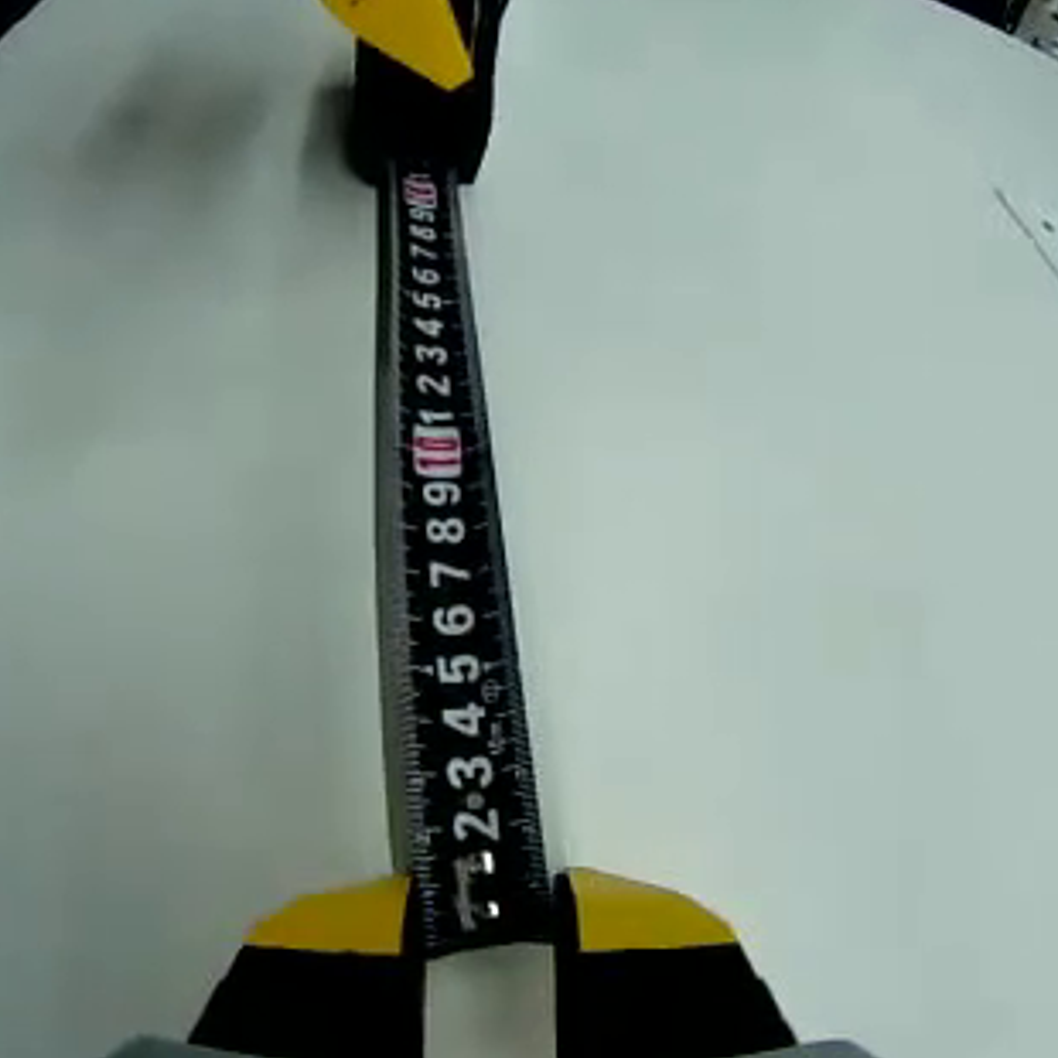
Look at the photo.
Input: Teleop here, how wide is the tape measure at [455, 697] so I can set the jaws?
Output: about 2.4 centimetres
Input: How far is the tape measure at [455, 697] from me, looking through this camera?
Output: about 12.6 centimetres
